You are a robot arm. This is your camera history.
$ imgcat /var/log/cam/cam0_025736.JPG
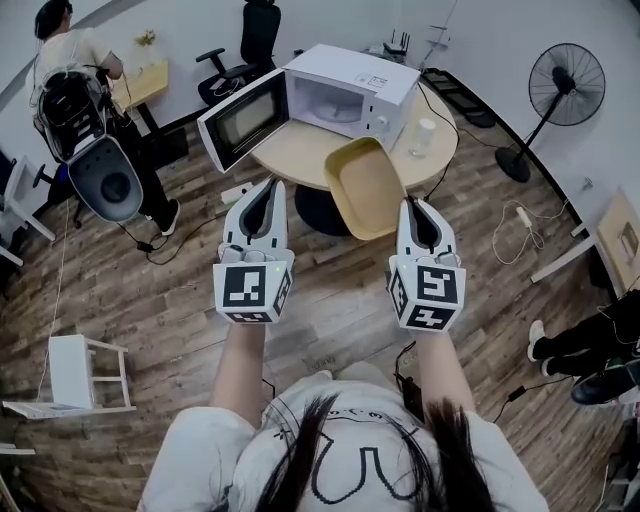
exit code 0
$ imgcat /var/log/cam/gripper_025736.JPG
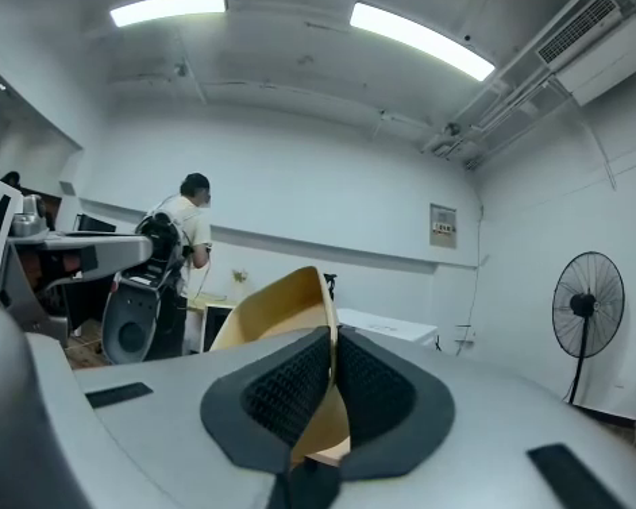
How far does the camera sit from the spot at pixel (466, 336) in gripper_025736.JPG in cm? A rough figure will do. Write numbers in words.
Two hundred thirty-nine centimetres
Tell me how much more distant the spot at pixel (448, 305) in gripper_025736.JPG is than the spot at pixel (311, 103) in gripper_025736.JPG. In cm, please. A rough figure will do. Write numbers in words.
Thirty-three centimetres
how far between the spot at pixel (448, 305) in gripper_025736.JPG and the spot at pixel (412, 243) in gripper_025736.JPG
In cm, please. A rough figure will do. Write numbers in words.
One hundred three centimetres
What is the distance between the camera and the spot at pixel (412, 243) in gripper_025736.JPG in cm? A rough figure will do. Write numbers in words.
Two hundred thirty-five centimetres
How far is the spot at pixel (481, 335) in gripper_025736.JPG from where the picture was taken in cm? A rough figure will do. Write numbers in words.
Two hundred twenty-six centimetres
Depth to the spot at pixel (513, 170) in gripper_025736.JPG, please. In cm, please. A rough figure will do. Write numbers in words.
One hundred eighty-five centimetres
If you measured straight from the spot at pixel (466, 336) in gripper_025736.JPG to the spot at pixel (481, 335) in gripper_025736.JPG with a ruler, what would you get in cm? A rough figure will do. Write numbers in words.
Twenty-one centimetres
